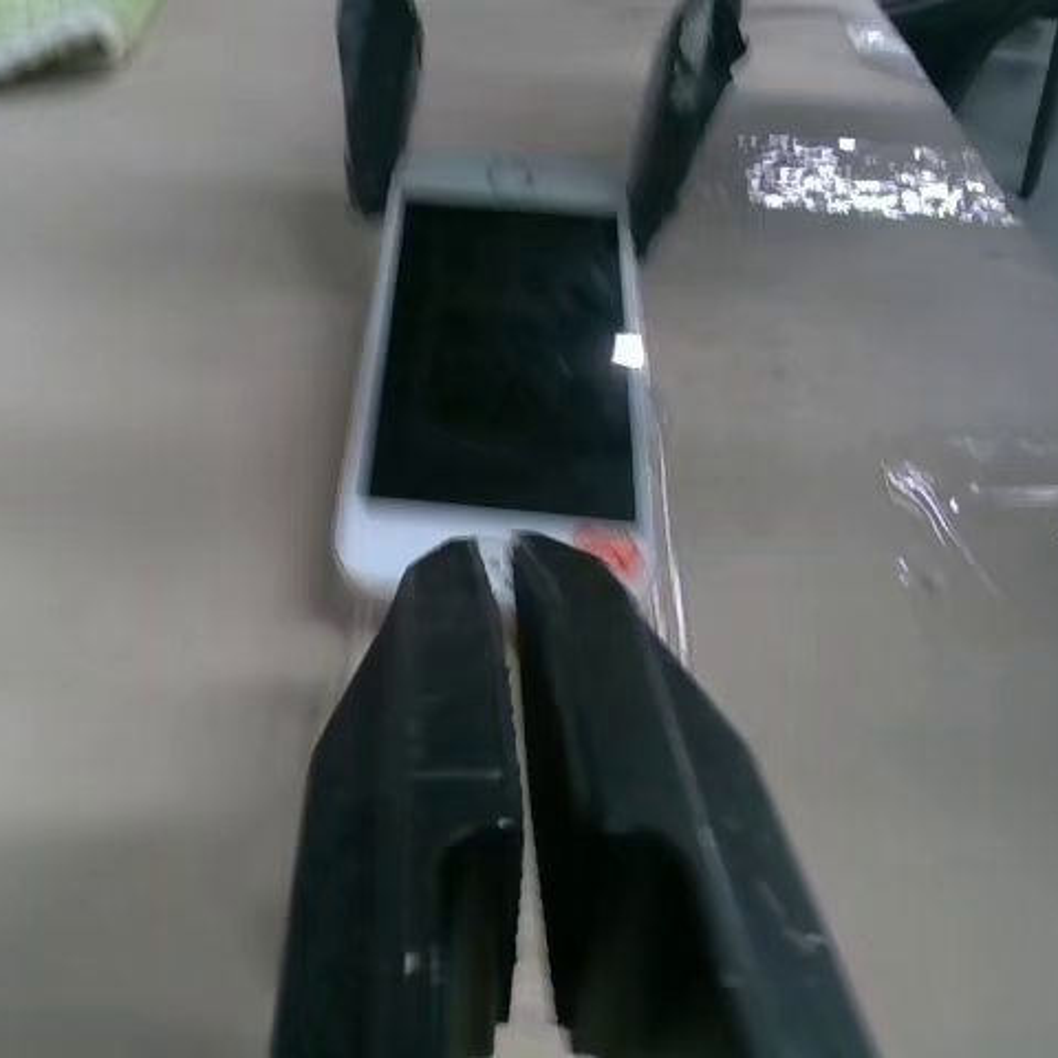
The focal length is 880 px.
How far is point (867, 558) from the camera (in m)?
0.172
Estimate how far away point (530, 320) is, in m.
0.183
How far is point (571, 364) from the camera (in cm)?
17.7
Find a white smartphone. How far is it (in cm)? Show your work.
Pixel: (499, 417)
Edges: (358, 376), (644, 376)
Span in the image = 644 - 358 = 286 px
Actual span ≈ 5.8 cm
Distance = focal length * actual span / span in the image = 880 * 5.8 / 286 = 17.8 cm
